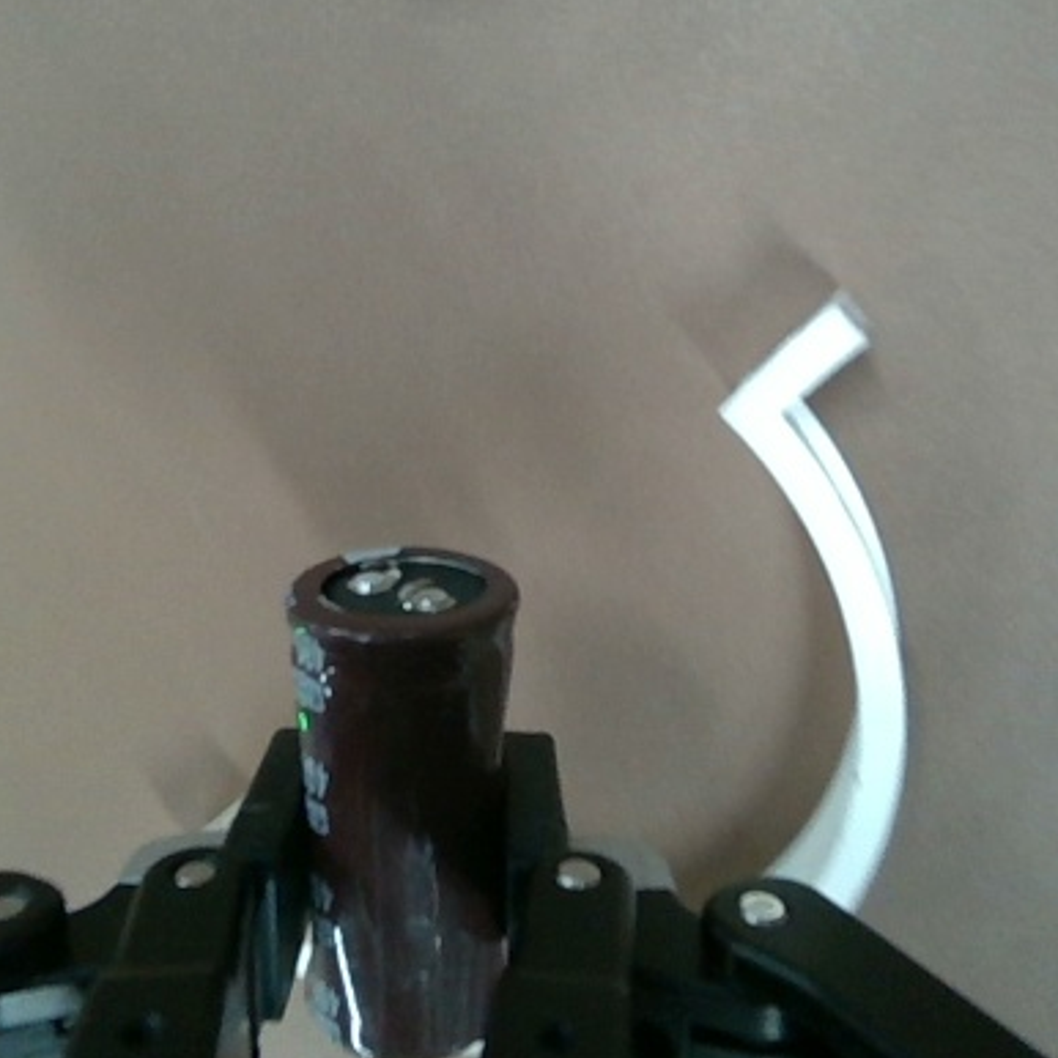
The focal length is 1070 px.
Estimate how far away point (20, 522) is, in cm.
26.1
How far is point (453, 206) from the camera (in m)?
0.21
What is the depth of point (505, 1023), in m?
0.09
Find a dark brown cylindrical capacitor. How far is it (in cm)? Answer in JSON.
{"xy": [398, 629], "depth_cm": 12.7}
